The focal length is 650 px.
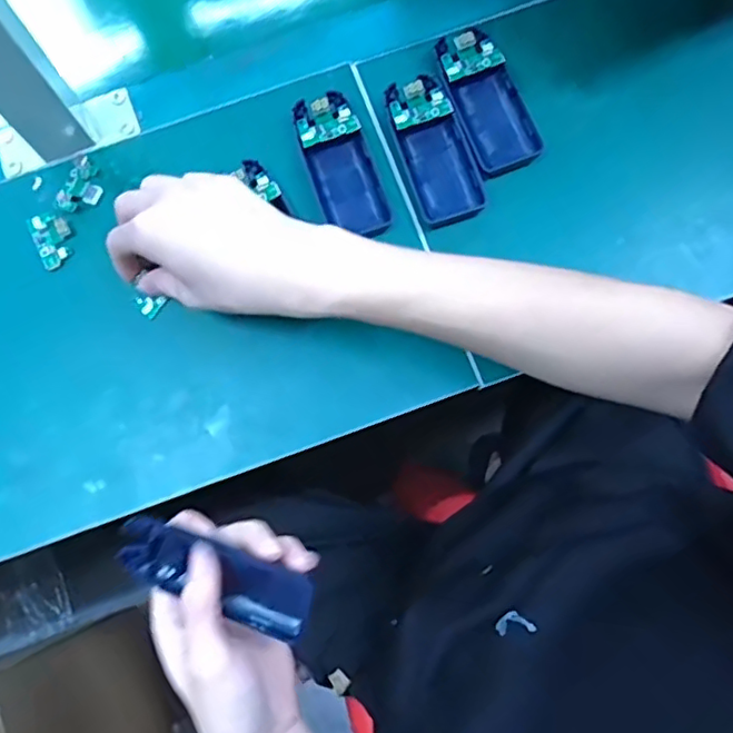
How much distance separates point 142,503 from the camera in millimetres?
418

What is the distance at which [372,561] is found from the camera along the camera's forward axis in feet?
1.90

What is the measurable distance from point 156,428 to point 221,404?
0.05m

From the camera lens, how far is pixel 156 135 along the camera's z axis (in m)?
0.47

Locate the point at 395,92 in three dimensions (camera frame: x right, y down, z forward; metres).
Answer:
(0.020, -0.189, 0.450)

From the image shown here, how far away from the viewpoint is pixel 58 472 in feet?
1.41

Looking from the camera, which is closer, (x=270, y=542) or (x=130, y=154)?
(x=270, y=542)

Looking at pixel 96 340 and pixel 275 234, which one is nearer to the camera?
pixel 275 234

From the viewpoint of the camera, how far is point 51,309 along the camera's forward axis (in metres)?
0.45

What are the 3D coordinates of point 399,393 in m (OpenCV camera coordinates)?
(0.022, 0.018, 0.442)

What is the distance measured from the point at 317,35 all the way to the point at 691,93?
0.29 metres

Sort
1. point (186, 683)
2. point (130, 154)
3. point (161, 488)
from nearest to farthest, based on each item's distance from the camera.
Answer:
point (186, 683), point (161, 488), point (130, 154)

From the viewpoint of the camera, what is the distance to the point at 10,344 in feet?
1.45

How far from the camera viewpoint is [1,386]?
1.444 ft

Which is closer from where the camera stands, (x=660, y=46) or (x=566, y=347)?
(x=566, y=347)

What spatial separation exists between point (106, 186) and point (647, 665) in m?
0.46

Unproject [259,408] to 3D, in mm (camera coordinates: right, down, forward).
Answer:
(-71, 28, 432)

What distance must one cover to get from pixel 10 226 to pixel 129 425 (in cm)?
16.4

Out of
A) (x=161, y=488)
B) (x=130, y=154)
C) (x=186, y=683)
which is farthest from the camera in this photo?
(x=130, y=154)

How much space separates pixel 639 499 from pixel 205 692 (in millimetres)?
354

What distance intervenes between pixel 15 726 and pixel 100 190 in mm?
585

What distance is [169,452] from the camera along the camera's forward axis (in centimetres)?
42.7

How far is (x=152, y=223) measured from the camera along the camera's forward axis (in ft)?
1.18
